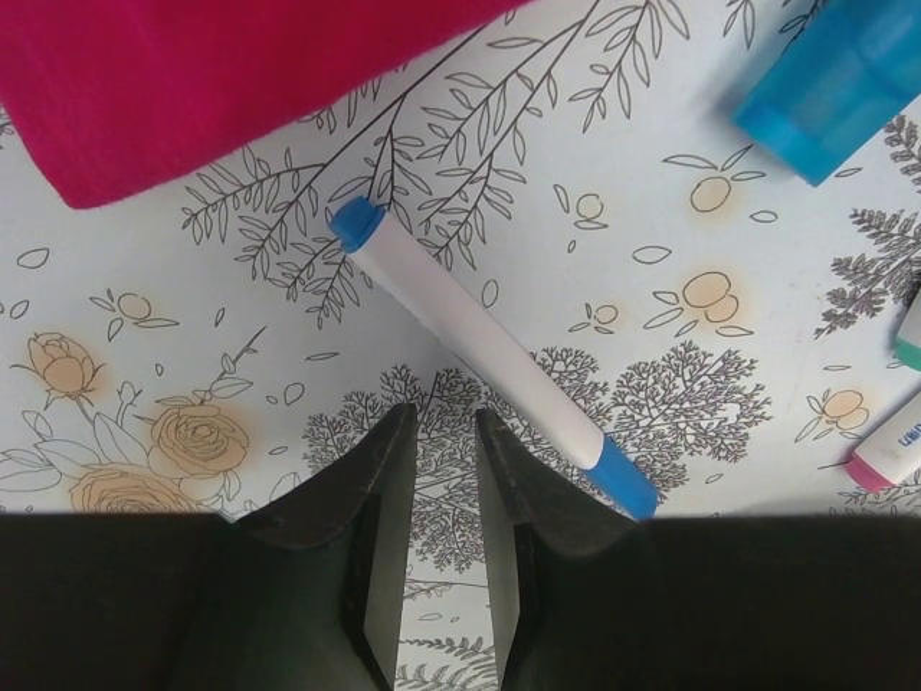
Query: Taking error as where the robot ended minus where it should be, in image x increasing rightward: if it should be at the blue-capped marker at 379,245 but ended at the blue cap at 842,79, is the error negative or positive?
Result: positive
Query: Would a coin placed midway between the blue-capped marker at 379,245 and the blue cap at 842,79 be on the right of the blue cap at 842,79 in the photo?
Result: no
